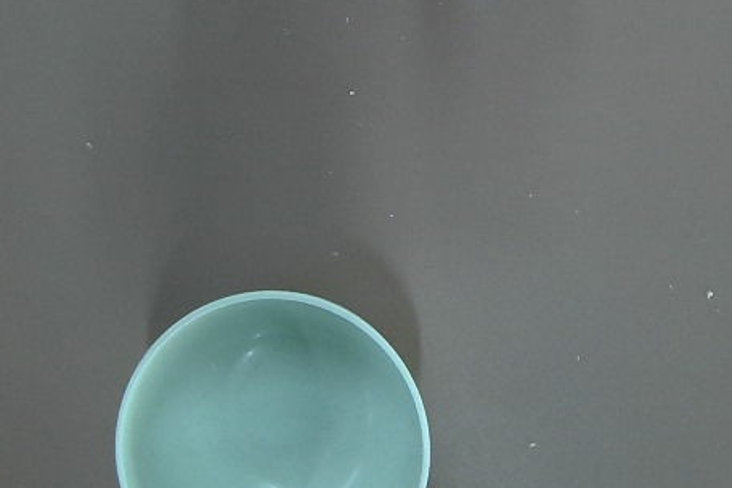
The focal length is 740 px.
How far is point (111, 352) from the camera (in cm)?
37.6
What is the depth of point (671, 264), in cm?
36.7
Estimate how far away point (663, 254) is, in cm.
36.7
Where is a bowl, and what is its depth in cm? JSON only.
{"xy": [272, 411], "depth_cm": 37.0}
